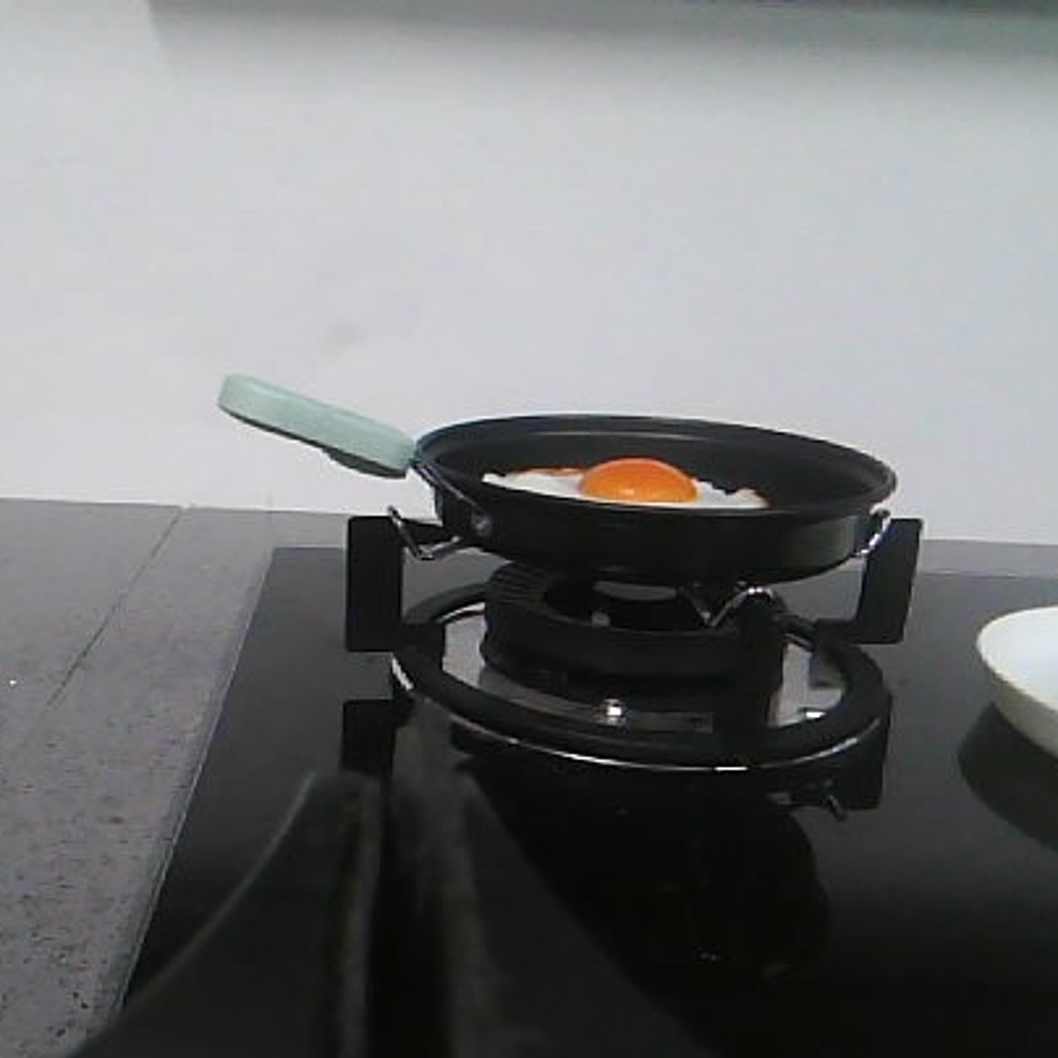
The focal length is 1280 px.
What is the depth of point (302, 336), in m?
0.721
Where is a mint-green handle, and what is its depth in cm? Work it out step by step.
Pixel: (362, 443)
Endpoints: (222, 386), (409, 461)
Size in pixels = sqrt((409 - 222)^2 + (461 - 386)^2) = 201 px
Actual size ≈ 6.3 cm
Distance from the camera = focal length * actual size / size in pixels = 1280 * 6.3 / 201 = 40.1 cm
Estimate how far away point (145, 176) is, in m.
0.694
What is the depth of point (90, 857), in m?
0.346
